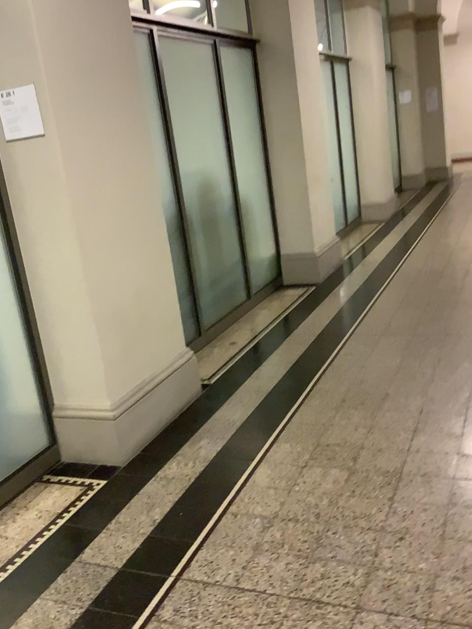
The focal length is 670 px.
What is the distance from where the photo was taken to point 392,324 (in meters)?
4.60

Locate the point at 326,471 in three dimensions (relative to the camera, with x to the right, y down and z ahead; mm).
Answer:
(379, 658, 2811)

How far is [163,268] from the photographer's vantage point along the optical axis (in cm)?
358

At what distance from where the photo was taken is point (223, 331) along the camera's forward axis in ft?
15.9

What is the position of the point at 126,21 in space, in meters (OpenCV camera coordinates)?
(-0.54, -1.45, 3.26)

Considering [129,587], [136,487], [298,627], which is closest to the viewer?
[298,627]

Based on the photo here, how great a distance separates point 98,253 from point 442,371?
1.97 m

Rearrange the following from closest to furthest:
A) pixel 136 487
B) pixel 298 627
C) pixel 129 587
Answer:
pixel 298 627 → pixel 129 587 → pixel 136 487

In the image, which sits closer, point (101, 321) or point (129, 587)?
point (129, 587)

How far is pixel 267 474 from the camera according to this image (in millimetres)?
2865

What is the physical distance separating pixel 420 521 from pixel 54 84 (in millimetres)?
2269

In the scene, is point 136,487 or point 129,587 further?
point 136,487

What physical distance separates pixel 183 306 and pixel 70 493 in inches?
60.2

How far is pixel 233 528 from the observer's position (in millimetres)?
2502

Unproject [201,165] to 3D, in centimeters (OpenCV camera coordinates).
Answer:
(-25, -107, 477)

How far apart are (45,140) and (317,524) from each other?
75.1 inches

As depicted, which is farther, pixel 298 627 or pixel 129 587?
pixel 129 587

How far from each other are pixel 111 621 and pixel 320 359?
2365 millimetres

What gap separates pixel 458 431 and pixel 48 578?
1811 millimetres

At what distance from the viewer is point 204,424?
3444mm

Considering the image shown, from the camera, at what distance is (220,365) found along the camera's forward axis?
14.0 ft

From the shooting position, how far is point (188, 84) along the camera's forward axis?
4689 mm

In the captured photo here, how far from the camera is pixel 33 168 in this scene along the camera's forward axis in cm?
286
